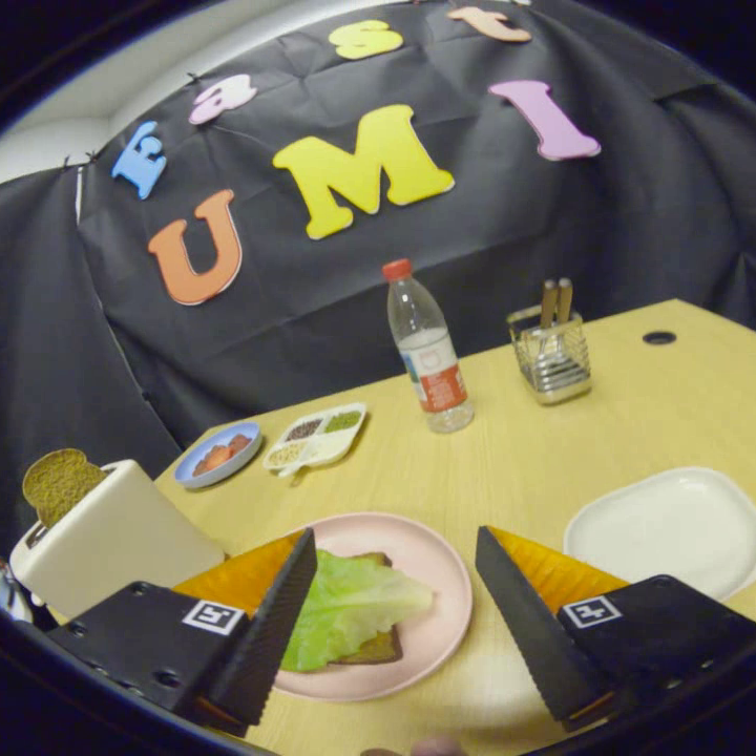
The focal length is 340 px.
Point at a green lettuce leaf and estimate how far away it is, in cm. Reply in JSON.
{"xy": [363, 596], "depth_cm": 18.6}
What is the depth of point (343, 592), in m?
0.191
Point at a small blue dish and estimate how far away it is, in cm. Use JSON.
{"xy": [195, 481], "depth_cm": 47.7}
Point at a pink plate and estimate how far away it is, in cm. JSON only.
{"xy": [368, 531], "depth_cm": 27.3}
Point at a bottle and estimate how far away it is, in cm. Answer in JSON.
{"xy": [419, 329], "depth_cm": 37.2}
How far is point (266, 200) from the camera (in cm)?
66.7
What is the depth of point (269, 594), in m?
0.080
